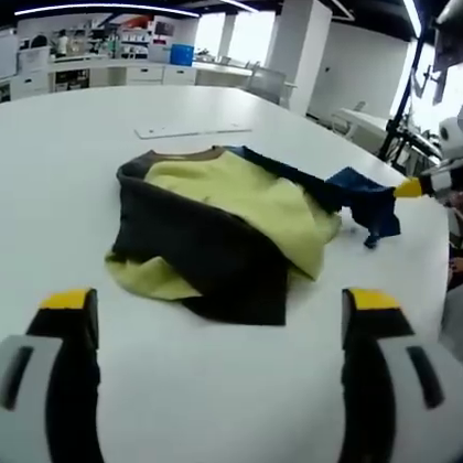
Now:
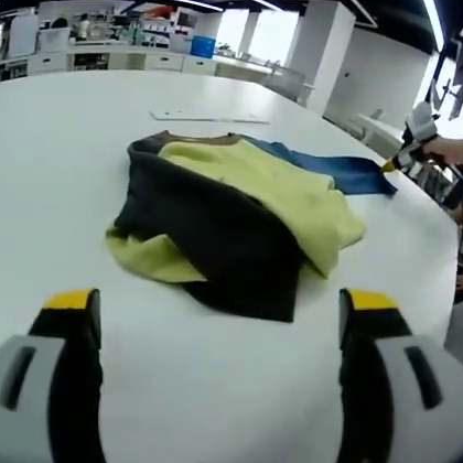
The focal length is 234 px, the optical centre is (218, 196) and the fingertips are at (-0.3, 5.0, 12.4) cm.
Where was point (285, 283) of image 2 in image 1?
[275, 289]
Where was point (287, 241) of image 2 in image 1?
[271, 252]
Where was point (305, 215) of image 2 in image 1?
[287, 226]
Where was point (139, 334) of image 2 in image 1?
[144, 348]
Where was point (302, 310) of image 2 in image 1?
[293, 312]
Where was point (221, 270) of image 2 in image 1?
[212, 284]
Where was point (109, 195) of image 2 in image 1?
[104, 221]
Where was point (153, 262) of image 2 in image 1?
[151, 283]
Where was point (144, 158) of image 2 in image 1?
[133, 183]
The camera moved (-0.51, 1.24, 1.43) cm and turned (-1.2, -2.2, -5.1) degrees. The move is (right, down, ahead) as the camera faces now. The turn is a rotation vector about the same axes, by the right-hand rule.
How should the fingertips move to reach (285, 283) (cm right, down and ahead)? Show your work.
In image 1: (275, 289)
Lens distortion: too large to triangulate
Estimated depth ≈ 17.6 cm
Right of the camera ≈ 5.5 cm
Down from the camera ≈ 7.1 cm
From the fingertips = (right, down, depth) - fingertips = (5.5, 7.1, 17.6) - (-0.3, 5.0, 12.4) = (5.8, 2.1, 5.2) cm
Would the fingertips close on that exact spot? no
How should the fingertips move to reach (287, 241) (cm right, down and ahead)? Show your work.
In image 1: (271, 252)
Lens distortion: small
Without the rotation = (271, 252) rotated by (1.2, 2.2, 5.1) degrees = (275, 252)
Shift in x = 275 - 287 = -12 px
Pixels from centre = 275 - 218 = 57 px
Depth = (focal length * move right - pixels from centre * move ahead) / shift = (234 * (-0.51) - 57 * 1.43) / (-12) = (-119.34 - 81.51) / (-12) = -200.85 / (-12) = 16.7 cm
Right of the camera ≈ 5.1 cm
Down from the camera ≈ 3.4 cm
From the fingertips = (right, down, depth) - fingertips = (5.1, 3.4, 16.7) - (-0.3, 5.0, 12.4) = (5.4, -1.6, 4.3) cm
Would the fingertips close on that exact spot? no
